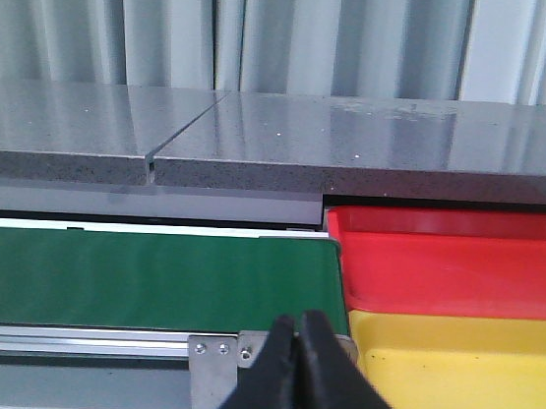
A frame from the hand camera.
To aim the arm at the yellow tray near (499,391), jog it 0.153 m to the right and 0.188 m down.
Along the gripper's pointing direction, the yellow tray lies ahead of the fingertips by 0.211 m.
